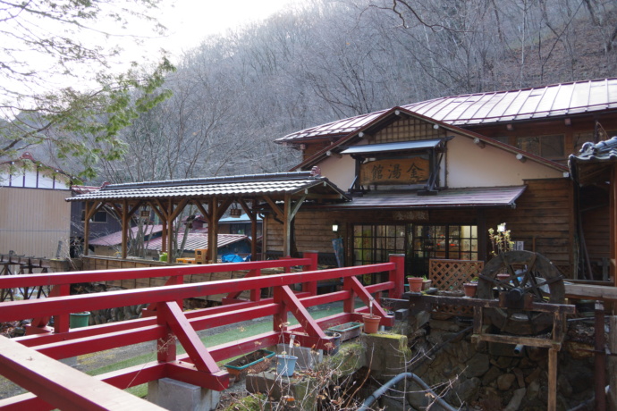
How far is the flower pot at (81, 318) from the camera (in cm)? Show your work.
Opposite edges: (69, 320), (89, 320)
Real size: about 34.9 cm
Size in the image = 89 - 69 = 20 px
Focal length: about 460 px
Depth = focal length * real size / size in the image = 460 * 34.9 / 20 = 802.7 cm
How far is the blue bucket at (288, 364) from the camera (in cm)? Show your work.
Opposite edges: (286, 353), (286, 377)
Real size: about 21.2 cm
Size in the image = 377 - 353 = 24 px
Depth = focal length * real size / size in the image = 460 * 21.2 / 24 = 406.3 cm
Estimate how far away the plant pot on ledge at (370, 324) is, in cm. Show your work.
Opposite edges: (370, 315), (370, 334)
Real size: about 26.4 cm
Size in the image = 334 - 315 = 19 px
Depth = focal length * real size / size in the image = 460 * 26.4 / 19 = 639.2 cm
